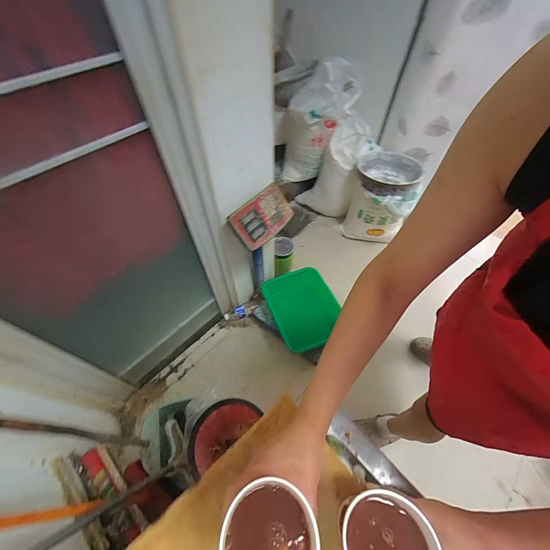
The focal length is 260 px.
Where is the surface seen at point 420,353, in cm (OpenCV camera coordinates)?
(68.2, 36.7, 120.9)

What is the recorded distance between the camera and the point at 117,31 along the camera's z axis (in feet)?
1.56

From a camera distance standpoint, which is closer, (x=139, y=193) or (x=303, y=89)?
(x=139, y=193)

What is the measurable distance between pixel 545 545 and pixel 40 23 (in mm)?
1047

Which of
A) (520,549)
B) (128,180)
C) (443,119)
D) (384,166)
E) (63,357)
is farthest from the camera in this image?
(384,166)

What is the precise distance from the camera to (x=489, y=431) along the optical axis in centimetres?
55.0

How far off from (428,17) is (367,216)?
2.908 ft

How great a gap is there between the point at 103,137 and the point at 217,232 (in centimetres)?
47.6

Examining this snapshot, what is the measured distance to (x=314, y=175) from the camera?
1.77 metres

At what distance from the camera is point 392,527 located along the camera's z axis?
0.847 feet

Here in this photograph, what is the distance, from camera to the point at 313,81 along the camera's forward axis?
1.33 meters

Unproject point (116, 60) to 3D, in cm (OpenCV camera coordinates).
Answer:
(-28.9, -39.3, 47.3)

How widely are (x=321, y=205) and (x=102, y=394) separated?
5.081 ft

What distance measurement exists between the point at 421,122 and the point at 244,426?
1629 millimetres

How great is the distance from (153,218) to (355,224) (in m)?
1.17

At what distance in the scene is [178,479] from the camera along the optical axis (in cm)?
96.3

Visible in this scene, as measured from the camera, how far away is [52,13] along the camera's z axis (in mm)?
458

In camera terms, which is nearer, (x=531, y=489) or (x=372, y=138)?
(x=531, y=489)

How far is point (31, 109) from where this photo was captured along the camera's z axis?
0.46 meters

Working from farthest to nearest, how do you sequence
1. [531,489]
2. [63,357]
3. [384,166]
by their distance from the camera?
[384,166] → [531,489] → [63,357]

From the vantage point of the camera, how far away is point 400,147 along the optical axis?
4.629ft

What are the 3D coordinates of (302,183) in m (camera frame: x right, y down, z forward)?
(0.195, -0.647, 1.822)

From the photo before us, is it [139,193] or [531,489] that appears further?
[531,489]
